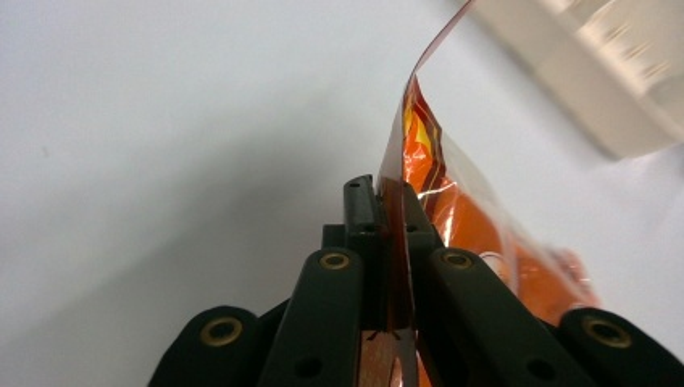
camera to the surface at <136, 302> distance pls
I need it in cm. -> 15.9
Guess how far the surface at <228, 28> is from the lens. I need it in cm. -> 22.2
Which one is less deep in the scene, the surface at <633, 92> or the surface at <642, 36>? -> surface at <633, 92>
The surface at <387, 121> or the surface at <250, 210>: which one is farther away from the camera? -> surface at <387, 121>
